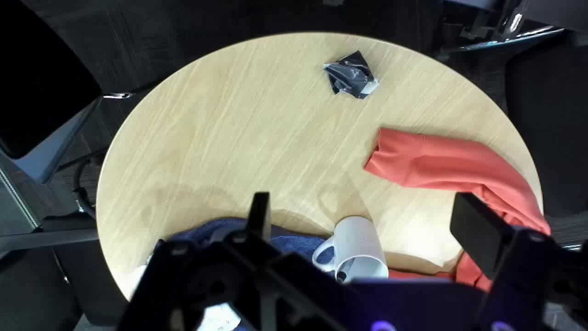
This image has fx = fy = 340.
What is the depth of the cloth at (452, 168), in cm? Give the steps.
True size ≈ 29.7 cm
Endpoints: (377, 141), (535, 198)
Size in the image = sqrt((535 - 377)^2 + (198 - 141)^2) = 168 px
Depth = focal length * true size / size in the image = 340 * 29.7 / 168 = 60.1 cm
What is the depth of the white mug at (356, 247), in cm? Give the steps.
True size ≈ 12.4 cm
Endpoints: (313, 253), (381, 245)
Size in the image = sqrt((381 - 313)^2 + (253 - 245)^2) = 68 px
Depth = focal length * true size / size in the image = 340 * 12.4 / 68 = 62.0 cm
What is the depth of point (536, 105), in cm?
86.6
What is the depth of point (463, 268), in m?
0.67
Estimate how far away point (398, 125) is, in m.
0.58
